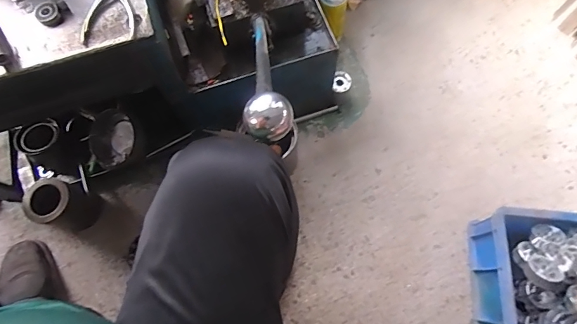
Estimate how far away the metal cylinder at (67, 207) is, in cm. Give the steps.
Edge pixels: (23, 195), (100, 214)
Physical size ≈ 16.5 cm
Size in pixels = √((100 − 23)² + (214 − 195)²) = 79 px
Focal length ≈ 390 px
Distance = focal length × physical size ÷ size in pixels = 390 × 16.5 ÷ 79 = 81.5 cm
